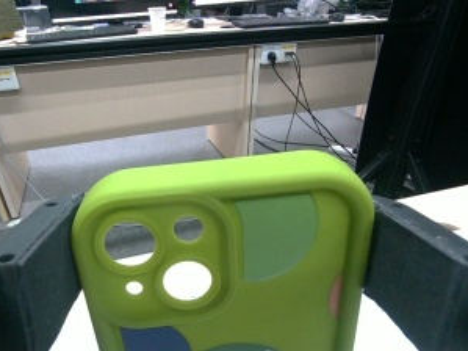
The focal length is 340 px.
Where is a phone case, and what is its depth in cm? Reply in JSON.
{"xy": [229, 304], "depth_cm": 8.4}
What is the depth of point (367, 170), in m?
1.429
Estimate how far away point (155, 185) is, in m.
0.073
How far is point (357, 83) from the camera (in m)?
1.729
